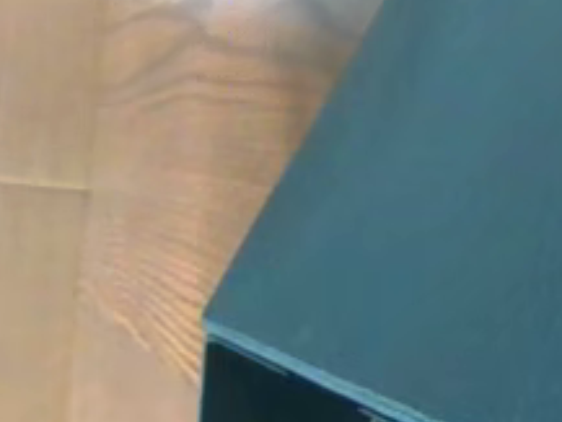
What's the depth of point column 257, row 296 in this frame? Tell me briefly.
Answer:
Maybe 28.5 cm.
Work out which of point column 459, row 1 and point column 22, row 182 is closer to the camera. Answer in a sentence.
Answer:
That's point column 459, row 1.
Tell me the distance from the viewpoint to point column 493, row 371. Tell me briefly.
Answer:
Somewhere near 16.6 cm.
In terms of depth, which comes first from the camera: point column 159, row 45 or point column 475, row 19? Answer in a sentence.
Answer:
Pretty sure it's point column 475, row 19.
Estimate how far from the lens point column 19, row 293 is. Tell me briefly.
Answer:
Roughly 94.5 cm from the viewpoint.
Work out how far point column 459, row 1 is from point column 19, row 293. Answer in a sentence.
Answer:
I'd say 75.9 cm.
